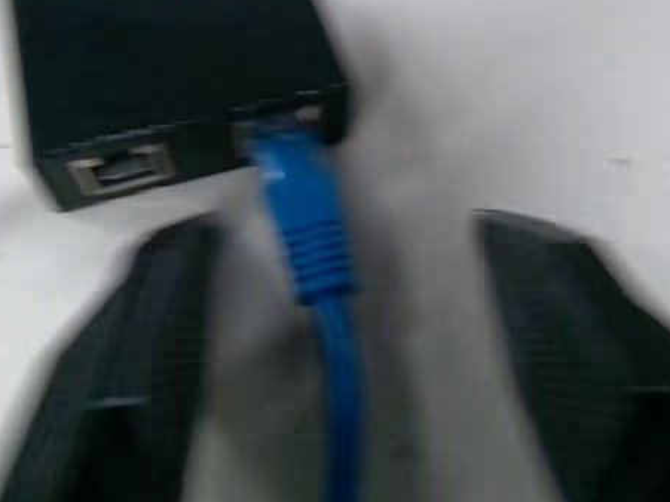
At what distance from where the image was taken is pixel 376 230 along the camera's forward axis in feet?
0.347

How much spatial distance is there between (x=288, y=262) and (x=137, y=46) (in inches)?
1.82

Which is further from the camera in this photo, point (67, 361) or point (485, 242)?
point (485, 242)

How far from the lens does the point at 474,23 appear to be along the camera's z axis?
12.7 cm

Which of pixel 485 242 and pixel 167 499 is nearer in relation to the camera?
pixel 167 499

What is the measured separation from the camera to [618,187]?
11.3 cm

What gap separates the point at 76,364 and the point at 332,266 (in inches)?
1.45

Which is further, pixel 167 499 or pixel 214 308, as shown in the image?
pixel 214 308

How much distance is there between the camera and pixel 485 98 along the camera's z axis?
11.9 centimetres

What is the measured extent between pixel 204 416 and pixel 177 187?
0.042 metres

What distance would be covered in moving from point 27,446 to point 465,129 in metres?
0.092

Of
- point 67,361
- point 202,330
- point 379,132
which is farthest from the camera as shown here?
point 379,132

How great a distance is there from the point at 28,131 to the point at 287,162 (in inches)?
1.64

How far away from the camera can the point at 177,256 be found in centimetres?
8.4

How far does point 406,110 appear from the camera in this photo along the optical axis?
0.117 m

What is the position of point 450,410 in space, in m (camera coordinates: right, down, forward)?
(0.017, 0.024, 0.092)

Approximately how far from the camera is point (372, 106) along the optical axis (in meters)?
0.116

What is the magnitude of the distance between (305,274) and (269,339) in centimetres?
1.8

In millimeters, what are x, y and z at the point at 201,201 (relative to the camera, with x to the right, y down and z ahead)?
(-25, -9, 107)

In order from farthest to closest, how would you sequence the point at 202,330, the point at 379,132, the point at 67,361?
the point at 379,132
the point at 202,330
the point at 67,361

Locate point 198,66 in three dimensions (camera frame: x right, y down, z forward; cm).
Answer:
(-2.3, -3.1, 9.5)

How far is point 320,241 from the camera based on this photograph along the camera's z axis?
0.284 feet

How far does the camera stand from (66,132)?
3.49 inches
